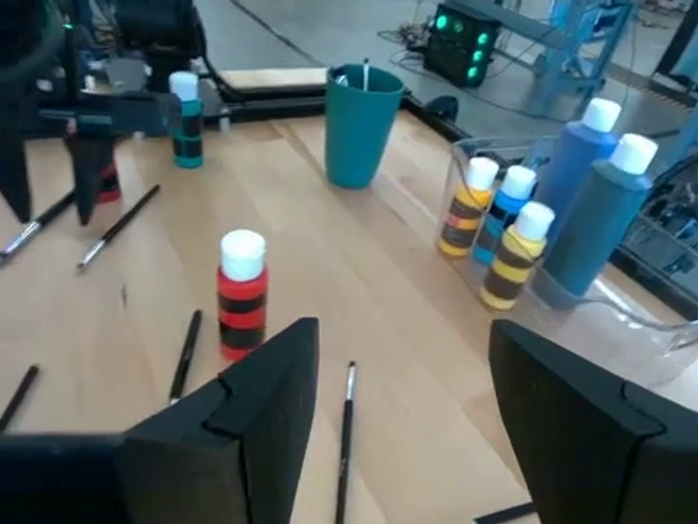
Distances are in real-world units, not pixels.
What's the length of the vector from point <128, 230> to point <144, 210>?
That's roughly 0.035 m.
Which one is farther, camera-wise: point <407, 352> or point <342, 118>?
Probably point <342, 118>.
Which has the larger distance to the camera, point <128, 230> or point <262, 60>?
Probably point <262, 60>.
